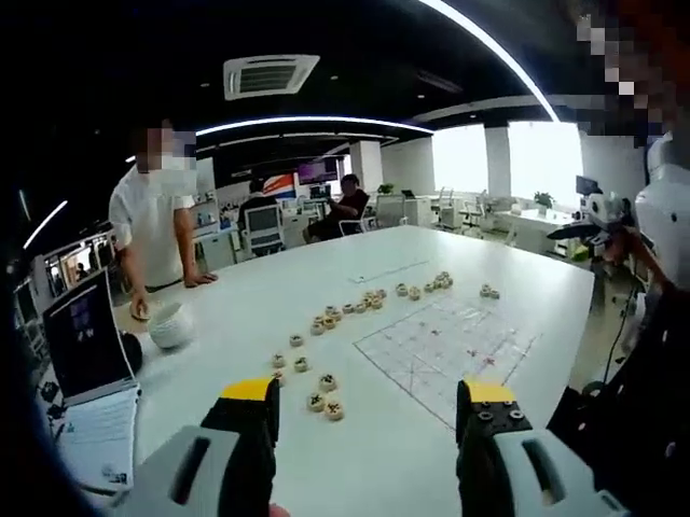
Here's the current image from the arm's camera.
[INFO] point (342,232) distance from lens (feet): 8.5
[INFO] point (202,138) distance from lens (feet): 9.8
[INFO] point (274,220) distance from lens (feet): 8.5
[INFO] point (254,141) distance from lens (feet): 13.7
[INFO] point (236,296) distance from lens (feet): 2.1
